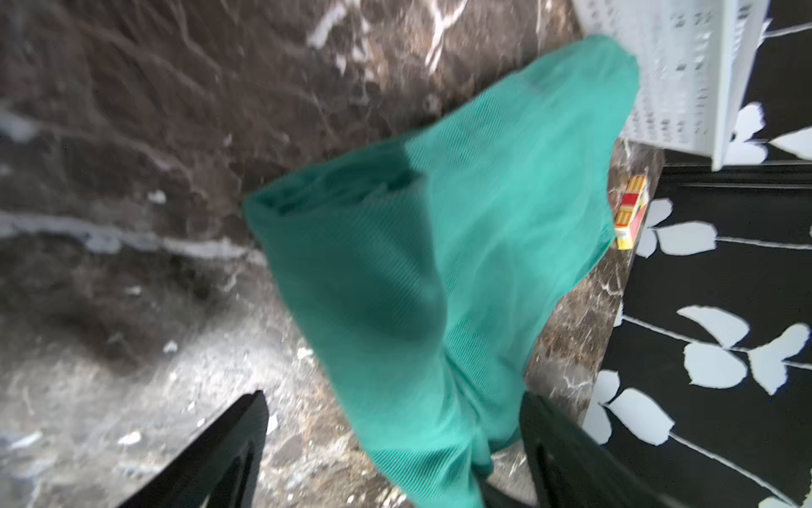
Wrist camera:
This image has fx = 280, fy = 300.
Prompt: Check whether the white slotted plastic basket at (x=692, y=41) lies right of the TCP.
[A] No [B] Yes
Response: B

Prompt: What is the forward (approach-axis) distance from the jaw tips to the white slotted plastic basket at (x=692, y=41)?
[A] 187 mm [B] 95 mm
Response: A

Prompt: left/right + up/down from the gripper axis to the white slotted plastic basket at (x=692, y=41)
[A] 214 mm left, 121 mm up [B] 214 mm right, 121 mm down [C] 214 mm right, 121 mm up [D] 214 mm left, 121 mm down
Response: C

